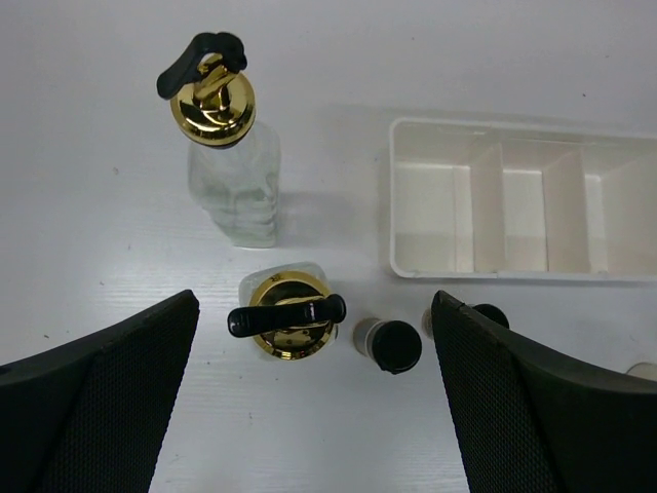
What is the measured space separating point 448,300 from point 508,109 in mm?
429

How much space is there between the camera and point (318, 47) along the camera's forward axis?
457mm

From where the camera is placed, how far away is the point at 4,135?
0.405 m

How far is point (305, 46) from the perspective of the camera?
0.456m

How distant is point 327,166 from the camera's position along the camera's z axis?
1.441 feet

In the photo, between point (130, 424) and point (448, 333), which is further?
point (448, 333)

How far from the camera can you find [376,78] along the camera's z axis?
0.460m

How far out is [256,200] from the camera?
0.811 feet

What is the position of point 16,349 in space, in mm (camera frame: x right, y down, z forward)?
(-297, 95, 380)

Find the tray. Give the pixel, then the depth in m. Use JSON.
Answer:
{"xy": [431, 215], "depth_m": 0.443}

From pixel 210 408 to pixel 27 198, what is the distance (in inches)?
10.95

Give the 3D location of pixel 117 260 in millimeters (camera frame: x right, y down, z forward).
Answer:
(-211, 10, 401)

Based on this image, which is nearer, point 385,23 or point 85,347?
point 85,347

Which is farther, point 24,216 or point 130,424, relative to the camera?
point 24,216

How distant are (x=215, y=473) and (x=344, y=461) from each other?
4.98 inches

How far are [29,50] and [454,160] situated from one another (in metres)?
0.467

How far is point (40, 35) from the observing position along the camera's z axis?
1.389 ft

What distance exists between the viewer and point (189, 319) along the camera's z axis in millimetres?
140
